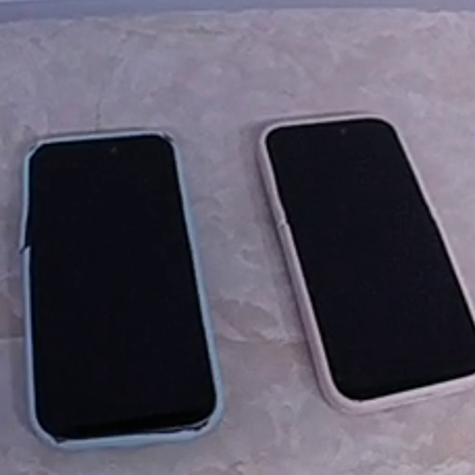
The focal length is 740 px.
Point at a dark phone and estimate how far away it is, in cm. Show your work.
Position in the image: (117, 321)
Endpoints: (27, 294), (197, 278)
Size in pixels = sqrt((197 - 27)^2 + (294 - 278)^2) = 171 px
True size ≈ 7.2 cm
Depth = focal length * true size / size in pixels = 740 * 7.2 / 171 = 31.2 cm
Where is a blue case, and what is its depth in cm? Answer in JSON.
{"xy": [76, 138], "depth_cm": 35.2}
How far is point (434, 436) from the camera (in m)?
0.283
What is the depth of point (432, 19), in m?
0.455
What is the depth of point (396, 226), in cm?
33.4
